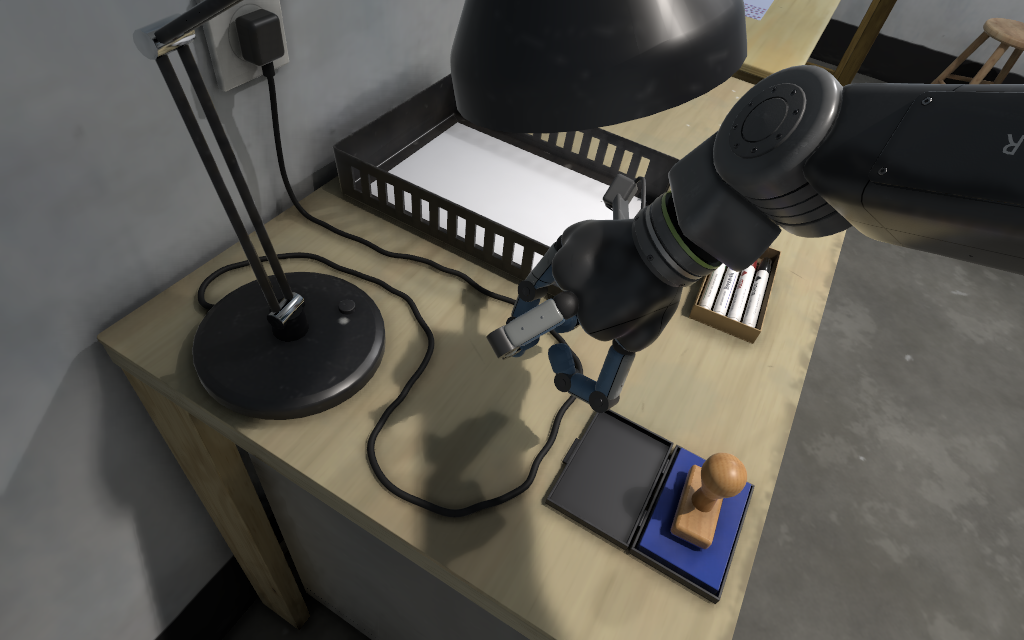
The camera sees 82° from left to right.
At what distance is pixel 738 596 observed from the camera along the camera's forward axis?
45.1 centimetres

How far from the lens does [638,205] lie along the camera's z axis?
0.772 m

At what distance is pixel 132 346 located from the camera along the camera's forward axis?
0.539m

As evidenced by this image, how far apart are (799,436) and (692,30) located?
1.505 metres

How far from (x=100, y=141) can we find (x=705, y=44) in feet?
1.573

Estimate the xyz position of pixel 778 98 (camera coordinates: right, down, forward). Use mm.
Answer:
(141, -117, 313)

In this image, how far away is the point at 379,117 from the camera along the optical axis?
0.728 metres

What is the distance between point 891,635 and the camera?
120.2 cm

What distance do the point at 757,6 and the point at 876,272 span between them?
1054 mm

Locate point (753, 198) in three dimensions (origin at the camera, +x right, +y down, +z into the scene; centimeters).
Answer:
(13.5, -6.8, 33.2)

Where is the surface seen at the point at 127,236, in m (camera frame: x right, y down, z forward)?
(-0.349, -0.076, 0.537)

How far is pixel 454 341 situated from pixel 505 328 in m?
0.192

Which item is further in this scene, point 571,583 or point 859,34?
point 859,34

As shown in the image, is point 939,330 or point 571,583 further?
point 939,330

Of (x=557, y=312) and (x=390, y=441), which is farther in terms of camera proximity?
(x=390, y=441)

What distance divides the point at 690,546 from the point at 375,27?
0.649m

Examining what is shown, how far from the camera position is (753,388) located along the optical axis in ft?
1.941

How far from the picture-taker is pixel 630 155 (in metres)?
0.861

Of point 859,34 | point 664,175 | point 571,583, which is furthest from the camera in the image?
point 859,34

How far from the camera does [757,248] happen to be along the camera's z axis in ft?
1.187

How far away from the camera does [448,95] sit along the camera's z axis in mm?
841

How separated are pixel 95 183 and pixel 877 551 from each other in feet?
5.120

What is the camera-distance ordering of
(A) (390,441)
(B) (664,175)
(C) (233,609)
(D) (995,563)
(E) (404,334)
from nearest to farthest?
(A) (390,441) < (E) (404,334) < (B) (664,175) < (C) (233,609) < (D) (995,563)
